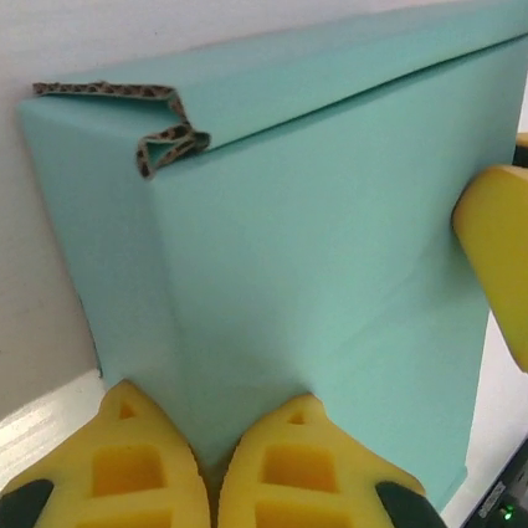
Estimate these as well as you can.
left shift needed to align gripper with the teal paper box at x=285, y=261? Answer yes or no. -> no
